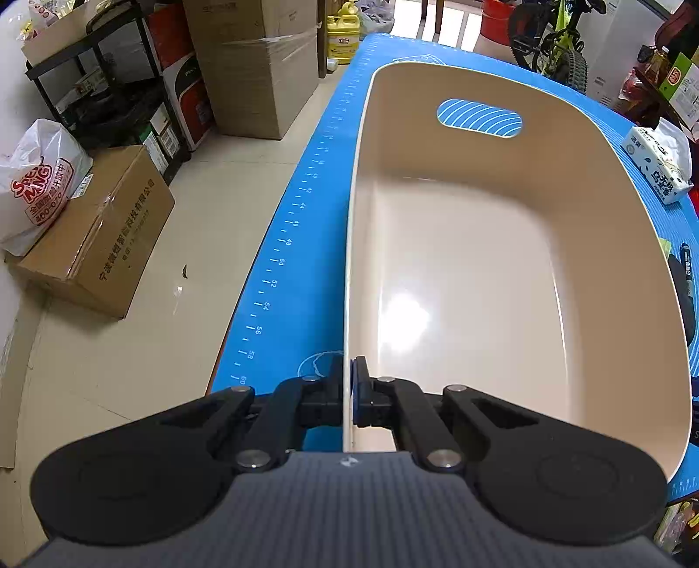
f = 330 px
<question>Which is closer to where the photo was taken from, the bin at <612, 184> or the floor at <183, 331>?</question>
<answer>Looks like the bin.</answer>
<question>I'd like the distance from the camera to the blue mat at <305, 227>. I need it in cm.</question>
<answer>27.5 cm.</answer>
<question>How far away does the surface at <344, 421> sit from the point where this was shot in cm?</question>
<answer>Depth: 9.6 cm.</answer>
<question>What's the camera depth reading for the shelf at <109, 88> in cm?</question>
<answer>Looks like 56.4 cm.</answer>
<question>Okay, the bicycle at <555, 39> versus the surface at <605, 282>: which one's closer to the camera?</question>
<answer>Looks like the surface at <605, 282>.</answer>
